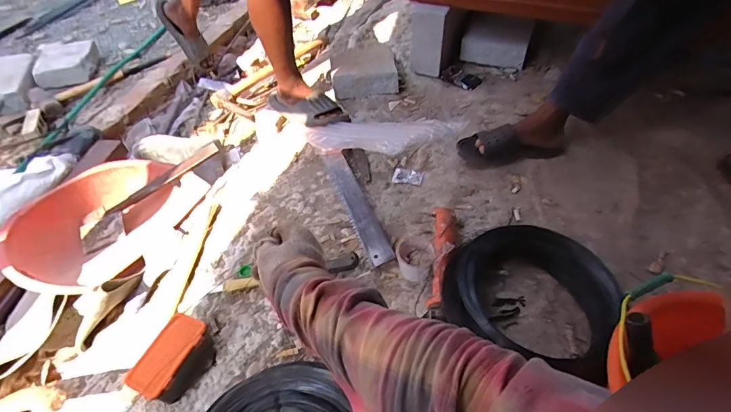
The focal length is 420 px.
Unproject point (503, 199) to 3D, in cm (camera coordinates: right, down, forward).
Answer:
(30.9, -1.4, 93.7)

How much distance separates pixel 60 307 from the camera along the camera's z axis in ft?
2.772

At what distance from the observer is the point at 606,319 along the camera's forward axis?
2.396ft

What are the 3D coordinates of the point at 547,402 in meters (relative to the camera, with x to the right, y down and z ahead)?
(0.111, 0.119, 0.255)

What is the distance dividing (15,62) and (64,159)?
1.609 ft

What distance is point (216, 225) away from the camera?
0.971 m

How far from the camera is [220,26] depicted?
166.2 centimetres

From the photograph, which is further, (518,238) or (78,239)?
(78,239)

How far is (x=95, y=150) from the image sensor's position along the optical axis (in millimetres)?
1265

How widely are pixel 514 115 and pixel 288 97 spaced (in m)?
0.620

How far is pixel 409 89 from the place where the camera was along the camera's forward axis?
1.226m

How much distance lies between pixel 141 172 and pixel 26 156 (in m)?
0.396

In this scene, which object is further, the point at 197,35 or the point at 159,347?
the point at 197,35

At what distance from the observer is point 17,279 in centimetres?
87.8

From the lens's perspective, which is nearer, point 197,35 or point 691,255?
point 691,255

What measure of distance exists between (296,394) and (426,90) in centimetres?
90.6

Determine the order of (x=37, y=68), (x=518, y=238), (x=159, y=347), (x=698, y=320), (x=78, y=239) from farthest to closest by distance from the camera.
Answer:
(x=37, y=68), (x=78, y=239), (x=518, y=238), (x=159, y=347), (x=698, y=320)

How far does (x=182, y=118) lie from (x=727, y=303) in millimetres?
1472

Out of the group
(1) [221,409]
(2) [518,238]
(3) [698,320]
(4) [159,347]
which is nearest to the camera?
(3) [698,320]

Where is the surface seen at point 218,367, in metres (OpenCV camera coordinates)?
(-0.270, 0.297, 0.768)

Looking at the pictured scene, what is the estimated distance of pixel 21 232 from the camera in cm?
94.2

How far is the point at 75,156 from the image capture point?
48.40 inches

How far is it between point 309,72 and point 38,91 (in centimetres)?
88.9
